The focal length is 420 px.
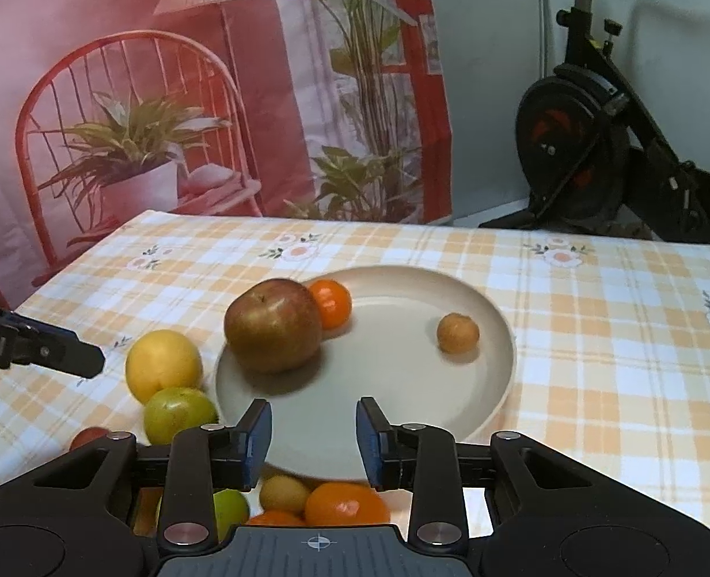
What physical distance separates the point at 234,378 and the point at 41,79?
0.605 metres

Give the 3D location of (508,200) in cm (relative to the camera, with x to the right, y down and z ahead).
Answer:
(59.7, -34.3, 157.3)

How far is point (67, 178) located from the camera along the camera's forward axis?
58.3 cm

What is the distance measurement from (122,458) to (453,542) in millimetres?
62

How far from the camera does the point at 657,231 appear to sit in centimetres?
97.9

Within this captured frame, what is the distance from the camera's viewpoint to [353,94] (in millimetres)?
832

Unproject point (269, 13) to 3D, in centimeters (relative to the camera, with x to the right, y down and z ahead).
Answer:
(-14.3, -50.7, 66.2)

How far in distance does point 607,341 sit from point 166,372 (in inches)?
12.20

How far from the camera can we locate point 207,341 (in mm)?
346

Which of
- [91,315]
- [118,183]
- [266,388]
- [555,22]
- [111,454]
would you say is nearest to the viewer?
[111,454]

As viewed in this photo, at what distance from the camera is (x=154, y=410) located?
0.740 ft

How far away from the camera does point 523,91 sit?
137.1 centimetres

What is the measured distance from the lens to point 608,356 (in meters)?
0.266

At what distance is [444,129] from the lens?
0.986 m

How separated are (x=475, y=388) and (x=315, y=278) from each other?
15.9 cm

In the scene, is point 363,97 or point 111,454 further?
point 363,97

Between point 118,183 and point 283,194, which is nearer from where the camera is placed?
point 118,183

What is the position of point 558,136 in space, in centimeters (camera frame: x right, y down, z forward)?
(63.4, -46.9, 116.4)

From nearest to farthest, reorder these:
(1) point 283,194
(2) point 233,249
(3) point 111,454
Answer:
(3) point 111,454 < (2) point 233,249 < (1) point 283,194

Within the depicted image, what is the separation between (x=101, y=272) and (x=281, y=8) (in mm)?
568

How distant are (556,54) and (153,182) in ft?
4.696

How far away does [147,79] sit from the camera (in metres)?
0.595

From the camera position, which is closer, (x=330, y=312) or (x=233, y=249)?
(x=330, y=312)
